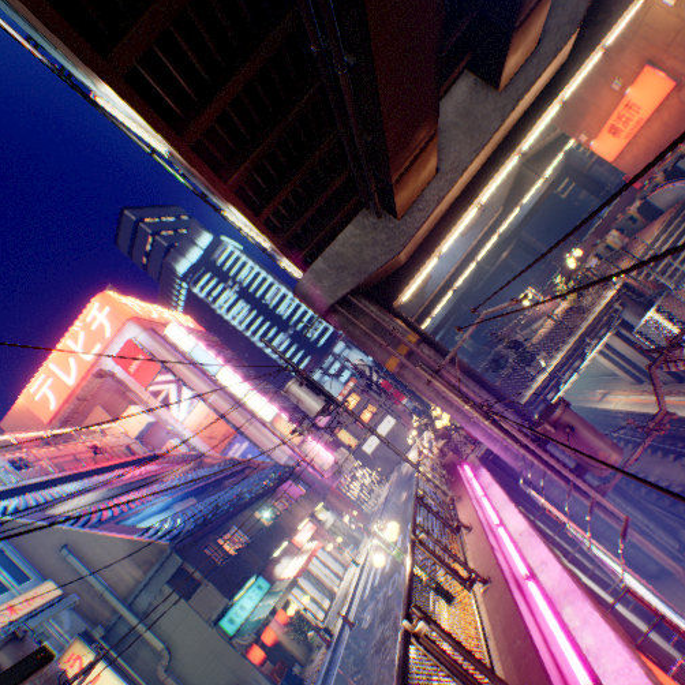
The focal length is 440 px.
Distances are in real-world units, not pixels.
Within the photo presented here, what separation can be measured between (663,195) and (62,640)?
91.5ft

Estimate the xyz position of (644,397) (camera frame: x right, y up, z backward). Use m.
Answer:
(16.47, -3.03, -22.60)

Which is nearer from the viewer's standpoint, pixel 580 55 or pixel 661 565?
pixel 661 565

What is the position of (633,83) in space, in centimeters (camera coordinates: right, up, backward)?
(1334, 1175, -1990)

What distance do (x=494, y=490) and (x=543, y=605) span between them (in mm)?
7049

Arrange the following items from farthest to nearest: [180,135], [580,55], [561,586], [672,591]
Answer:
1. [580,55]
2. [672,591]
3. [180,135]
4. [561,586]

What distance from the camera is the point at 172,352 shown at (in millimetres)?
41618

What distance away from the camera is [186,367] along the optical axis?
41030mm

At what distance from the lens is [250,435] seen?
3902cm

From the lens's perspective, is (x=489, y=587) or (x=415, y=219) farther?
(x=415, y=219)

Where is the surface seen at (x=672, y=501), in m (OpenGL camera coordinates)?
(13.60, -6.56, -16.78)

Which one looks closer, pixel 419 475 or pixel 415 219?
pixel 419 475

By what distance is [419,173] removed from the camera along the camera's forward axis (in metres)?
14.0

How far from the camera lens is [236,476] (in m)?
32.9

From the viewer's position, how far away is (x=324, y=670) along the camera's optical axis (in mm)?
14914

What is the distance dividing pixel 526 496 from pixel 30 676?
734 inches

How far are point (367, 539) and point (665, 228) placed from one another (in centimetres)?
2489

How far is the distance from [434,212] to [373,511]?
105 feet

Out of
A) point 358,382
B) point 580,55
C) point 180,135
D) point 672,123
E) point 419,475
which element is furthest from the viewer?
point 358,382

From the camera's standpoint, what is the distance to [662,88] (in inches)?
750

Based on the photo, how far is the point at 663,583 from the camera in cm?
1255

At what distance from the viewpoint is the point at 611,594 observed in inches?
378

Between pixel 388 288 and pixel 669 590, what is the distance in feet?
43.4
